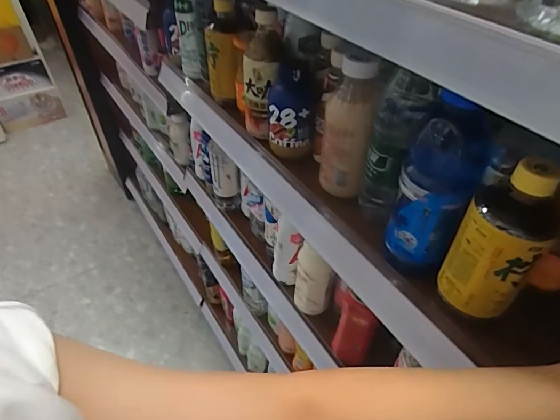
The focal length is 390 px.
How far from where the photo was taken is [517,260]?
0.31m

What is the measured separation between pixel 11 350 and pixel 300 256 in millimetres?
519

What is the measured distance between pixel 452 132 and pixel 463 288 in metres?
0.14

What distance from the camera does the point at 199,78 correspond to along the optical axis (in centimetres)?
80.2

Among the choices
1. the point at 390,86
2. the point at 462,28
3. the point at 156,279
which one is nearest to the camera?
the point at 462,28

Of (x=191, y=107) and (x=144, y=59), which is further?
(x=144, y=59)

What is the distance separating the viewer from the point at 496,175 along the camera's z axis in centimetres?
34.5

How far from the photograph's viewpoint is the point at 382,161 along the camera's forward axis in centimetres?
43.0

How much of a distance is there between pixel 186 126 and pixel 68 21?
3.174ft

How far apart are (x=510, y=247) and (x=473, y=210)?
0.04 meters

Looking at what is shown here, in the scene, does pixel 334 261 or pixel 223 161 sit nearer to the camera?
pixel 334 261

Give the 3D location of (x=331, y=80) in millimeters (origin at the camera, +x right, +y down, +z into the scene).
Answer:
(67, -170, 507)

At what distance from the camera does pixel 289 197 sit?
539mm

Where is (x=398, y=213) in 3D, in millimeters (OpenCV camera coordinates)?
(120, 3, 392)

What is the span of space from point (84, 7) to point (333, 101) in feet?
5.33

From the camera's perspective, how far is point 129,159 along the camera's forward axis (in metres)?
2.07

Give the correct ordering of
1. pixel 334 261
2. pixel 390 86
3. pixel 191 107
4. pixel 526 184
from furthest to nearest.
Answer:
pixel 191 107 → pixel 334 261 → pixel 390 86 → pixel 526 184

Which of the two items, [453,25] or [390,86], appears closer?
[453,25]

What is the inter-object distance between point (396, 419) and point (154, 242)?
6.964 ft

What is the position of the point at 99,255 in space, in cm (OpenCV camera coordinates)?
(-96.7, 24.1, 208.0)

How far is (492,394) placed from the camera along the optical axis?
0.27 metres

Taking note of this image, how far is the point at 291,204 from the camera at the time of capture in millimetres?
543

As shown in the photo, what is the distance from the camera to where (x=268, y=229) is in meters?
0.80
